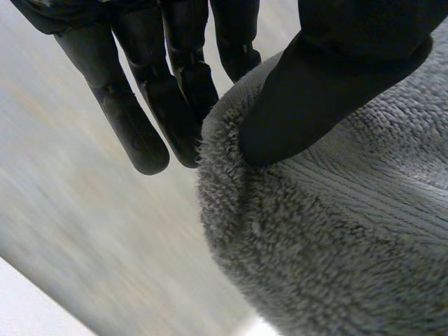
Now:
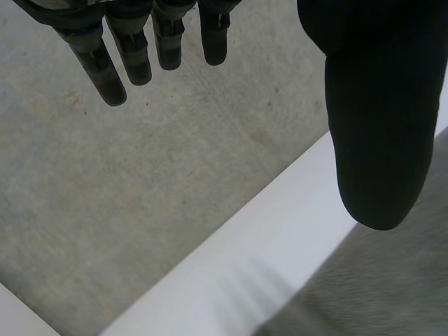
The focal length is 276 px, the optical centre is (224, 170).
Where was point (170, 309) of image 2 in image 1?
out of view
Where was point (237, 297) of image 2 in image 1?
out of view
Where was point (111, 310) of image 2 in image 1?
out of view
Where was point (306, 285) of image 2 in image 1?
out of view
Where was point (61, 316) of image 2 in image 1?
out of view
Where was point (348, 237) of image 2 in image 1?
out of view
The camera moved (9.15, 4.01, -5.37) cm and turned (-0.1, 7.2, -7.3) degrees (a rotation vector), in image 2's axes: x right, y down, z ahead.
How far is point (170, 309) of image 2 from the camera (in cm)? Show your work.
In image 1: out of view, so can't triangulate
Depth by eye ≈ 48.2 cm
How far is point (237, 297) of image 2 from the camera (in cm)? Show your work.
In image 1: out of view, so can't triangulate
Depth by eye ≈ 38.9 cm
